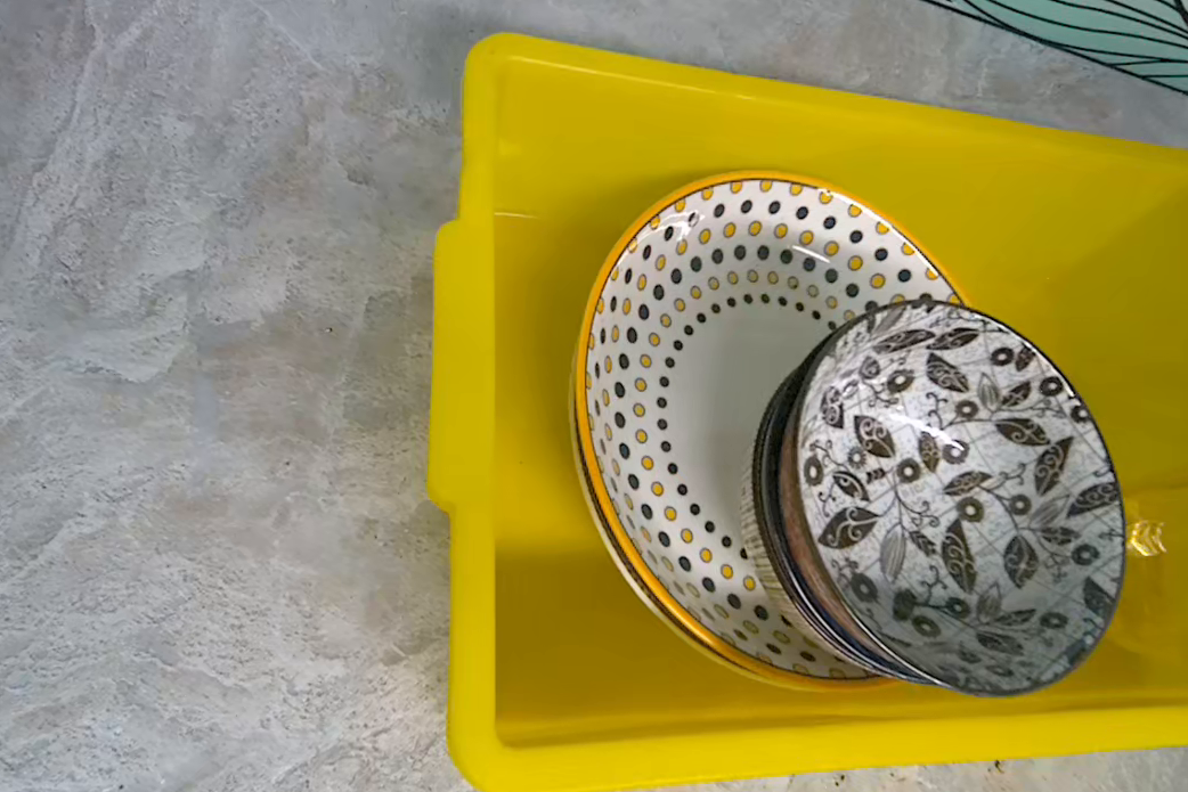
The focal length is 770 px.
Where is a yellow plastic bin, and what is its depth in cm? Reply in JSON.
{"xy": [1087, 233], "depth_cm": 40.1}
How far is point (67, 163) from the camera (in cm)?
33.1
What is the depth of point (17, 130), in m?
0.329
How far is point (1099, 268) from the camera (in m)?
0.412
